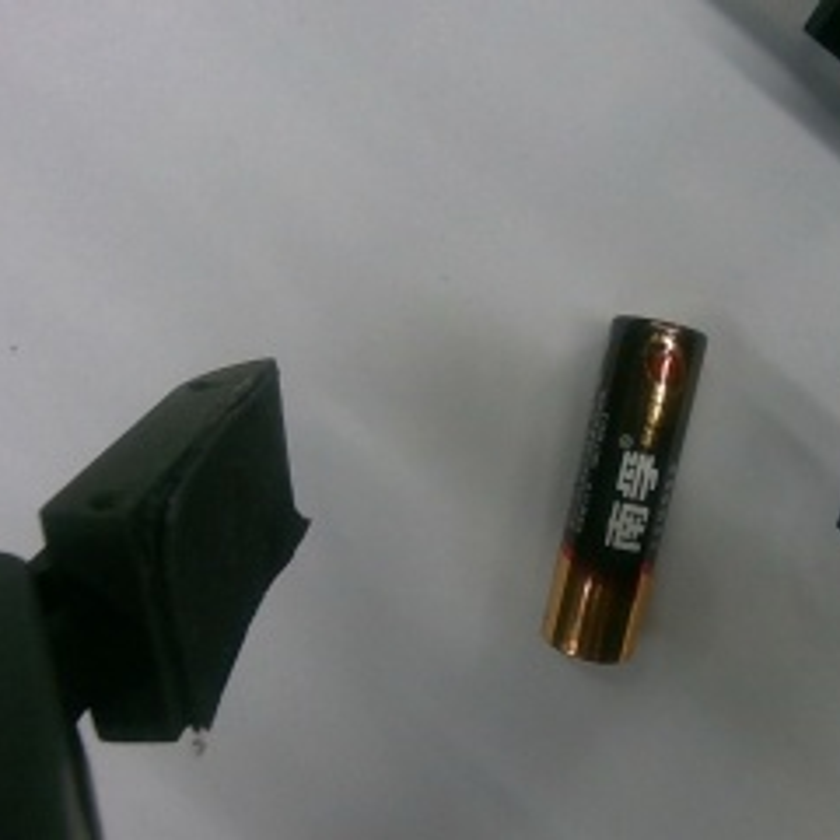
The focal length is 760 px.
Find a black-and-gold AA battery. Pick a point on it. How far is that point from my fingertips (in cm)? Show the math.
Where the fingertips would meet: at (572, 478), depth ~ 11.2 cm
Black-and-gold AA battery: at (656, 348), depth ~ 10.3 cm
Forward = object depth - fingertip depth = 10.3 - 11.2 = -0.9 cm
Right of the fingertips ~ 1.1 cm
Down from the fingertips ~ -1.8 cm
Total distance = sqrt(forward**2 + right**2 + down**2) = sqrt((-0.9)**2 + 1.1**2 + (-1.8)**2) = 2.3 cm
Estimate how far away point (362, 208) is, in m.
0.117
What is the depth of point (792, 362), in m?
0.114
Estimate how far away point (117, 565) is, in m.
0.063
